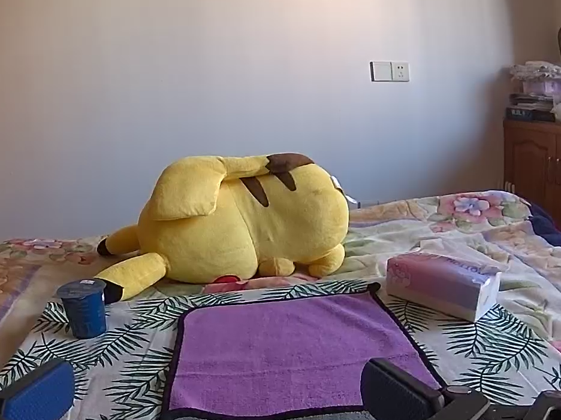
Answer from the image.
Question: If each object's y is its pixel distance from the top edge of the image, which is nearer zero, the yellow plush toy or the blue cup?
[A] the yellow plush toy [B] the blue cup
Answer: [A]

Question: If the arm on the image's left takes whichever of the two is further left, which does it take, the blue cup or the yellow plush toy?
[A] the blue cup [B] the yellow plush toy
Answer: [A]

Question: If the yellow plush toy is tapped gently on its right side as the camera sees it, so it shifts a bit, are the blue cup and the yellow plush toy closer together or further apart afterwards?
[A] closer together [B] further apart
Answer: [A]

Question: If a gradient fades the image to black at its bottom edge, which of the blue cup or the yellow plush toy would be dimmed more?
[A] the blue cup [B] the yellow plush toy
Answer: [A]

